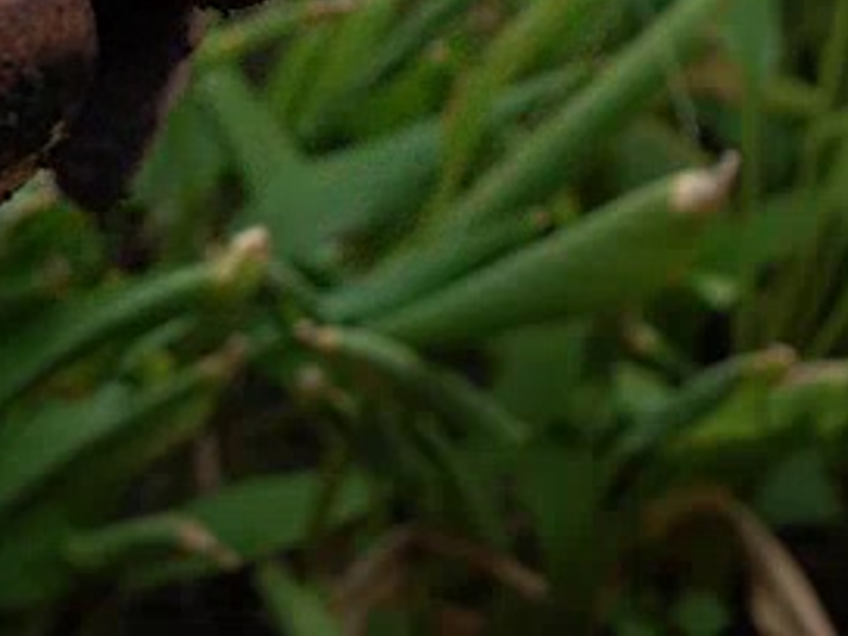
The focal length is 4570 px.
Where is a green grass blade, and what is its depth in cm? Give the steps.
Location: (575, 266)
Endpoints: (394, 338), (734, 185)
Size in the image = √((734 - 394)² + (338 - 185)²) = 373 px
Real size ≈ 9.9 cm
Depth = focal length · real size / size in the image = 4570 · 9.9 / 373 = 121.3 cm
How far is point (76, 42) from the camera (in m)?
0.643
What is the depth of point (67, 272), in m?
1.371
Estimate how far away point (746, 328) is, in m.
1.411
